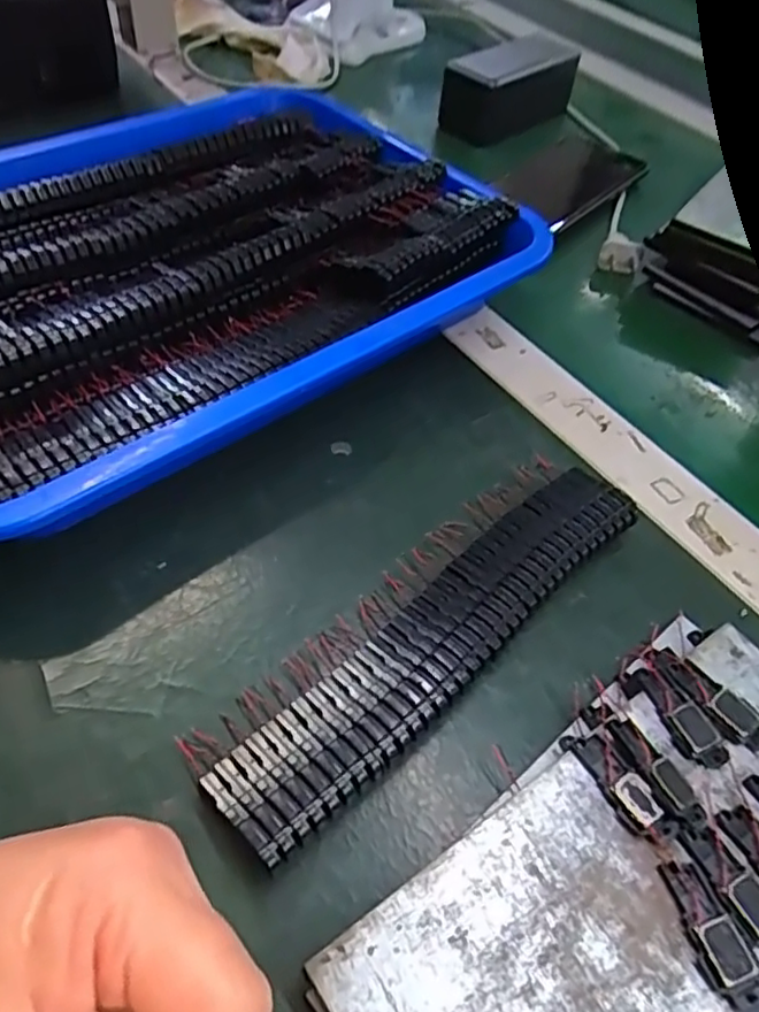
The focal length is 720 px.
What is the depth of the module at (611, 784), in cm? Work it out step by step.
Edge pixels: (568, 735), (655, 841)
Actual size ≈ 4.5 cm
Apparent size = √((655 - 568)² + (841 - 735)²) = 137 px
Depth = focal length · actual size / apparent size = 720 · 4.5 / 137 = 23.6 cm
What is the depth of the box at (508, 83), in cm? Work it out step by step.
Edge pixels: (438, 111), (578, 63)
Actual size ≈ 12.2 cm
Apparent size = √((578 - 438)² + (111 - 63)²) = 148 px
Depth = focal length · actual size / apparent size = 720 · 12.2 / 148 = 59.4 cm
